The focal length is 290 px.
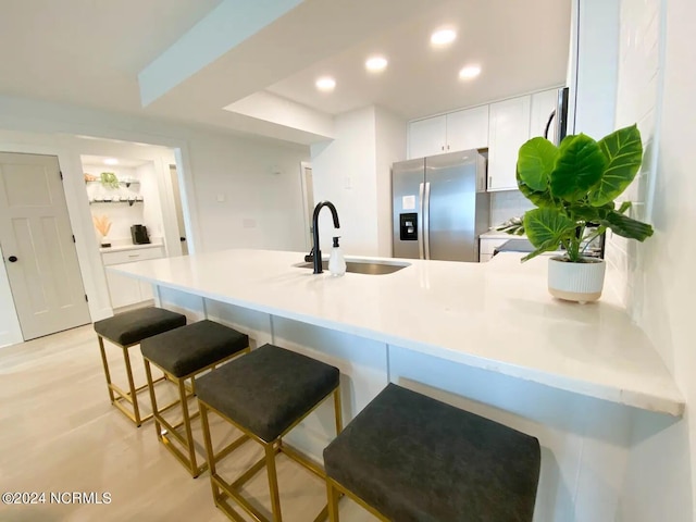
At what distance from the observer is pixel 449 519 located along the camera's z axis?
546mm

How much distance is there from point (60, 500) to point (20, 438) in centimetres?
73

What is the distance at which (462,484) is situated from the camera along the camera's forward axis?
604mm

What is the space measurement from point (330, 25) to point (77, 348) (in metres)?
3.55

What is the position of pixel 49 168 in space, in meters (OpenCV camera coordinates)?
(-3.22, -1.00, 3.08)

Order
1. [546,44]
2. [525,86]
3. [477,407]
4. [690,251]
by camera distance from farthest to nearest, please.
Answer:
[525,86], [546,44], [477,407], [690,251]

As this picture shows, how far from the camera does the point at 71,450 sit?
5.10 ft

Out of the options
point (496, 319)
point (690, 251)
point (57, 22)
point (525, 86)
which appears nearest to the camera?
point (690, 251)

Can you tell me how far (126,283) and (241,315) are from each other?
10.6 feet

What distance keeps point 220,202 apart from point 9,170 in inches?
76.3

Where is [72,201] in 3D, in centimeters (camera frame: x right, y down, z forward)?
(-311, -67, 323)

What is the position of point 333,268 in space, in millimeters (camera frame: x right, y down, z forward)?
(-69, 33, 1350)

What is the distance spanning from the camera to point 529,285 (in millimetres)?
1043

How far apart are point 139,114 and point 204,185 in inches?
37.7

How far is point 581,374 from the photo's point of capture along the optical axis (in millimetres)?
498

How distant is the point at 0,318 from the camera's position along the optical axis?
2.87 metres

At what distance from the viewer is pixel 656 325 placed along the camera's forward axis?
55cm

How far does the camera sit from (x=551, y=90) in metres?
2.86

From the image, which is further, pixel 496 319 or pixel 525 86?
pixel 525 86

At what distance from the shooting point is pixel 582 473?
0.77 metres

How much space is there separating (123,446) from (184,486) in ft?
1.75

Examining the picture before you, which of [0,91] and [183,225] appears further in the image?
[183,225]
